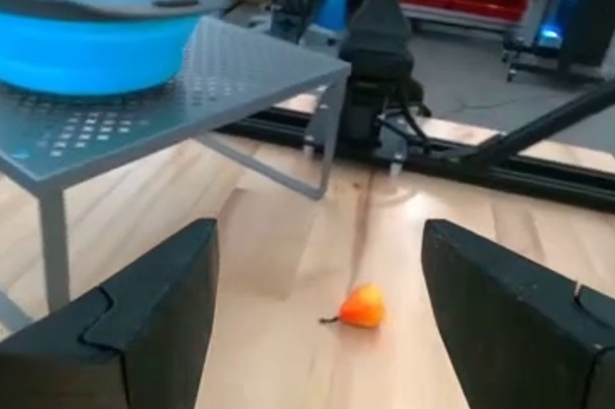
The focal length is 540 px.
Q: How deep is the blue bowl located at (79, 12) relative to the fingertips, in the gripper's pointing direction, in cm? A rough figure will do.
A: 22 centimetres
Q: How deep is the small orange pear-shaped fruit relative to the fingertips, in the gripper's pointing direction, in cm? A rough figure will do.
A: 26 centimetres
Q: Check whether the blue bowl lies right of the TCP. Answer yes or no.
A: No
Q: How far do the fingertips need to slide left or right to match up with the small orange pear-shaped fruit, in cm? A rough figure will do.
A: Right by 6 centimetres
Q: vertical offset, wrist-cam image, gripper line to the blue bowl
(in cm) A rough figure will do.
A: Up by 3 centimetres
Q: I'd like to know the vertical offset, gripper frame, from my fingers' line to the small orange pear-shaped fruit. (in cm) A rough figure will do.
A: Down by 20 centimetres
